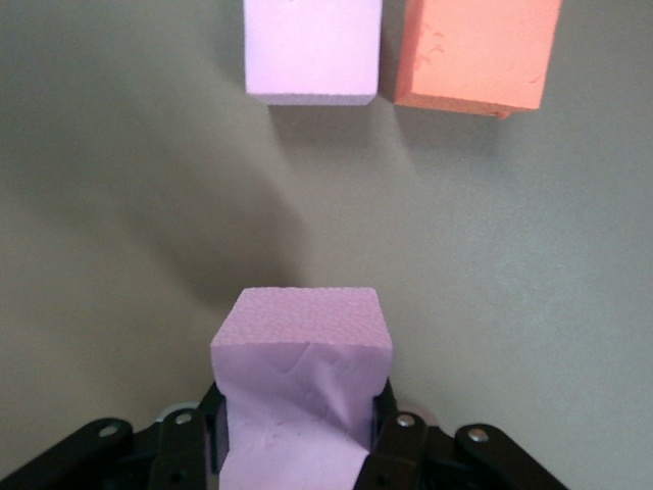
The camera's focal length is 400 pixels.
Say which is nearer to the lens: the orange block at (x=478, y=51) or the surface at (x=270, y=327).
The surface at (x=270, y=327).

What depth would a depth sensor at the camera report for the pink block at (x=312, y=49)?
Approx. 17.4 centimetres.

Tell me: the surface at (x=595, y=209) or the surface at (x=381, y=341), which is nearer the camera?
The surface at (x=381, y=341).

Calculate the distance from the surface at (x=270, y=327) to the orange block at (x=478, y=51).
Approx. 14.8 centimetres.

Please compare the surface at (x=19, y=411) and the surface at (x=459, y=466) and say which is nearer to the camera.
The surface at (x=459, y=466).

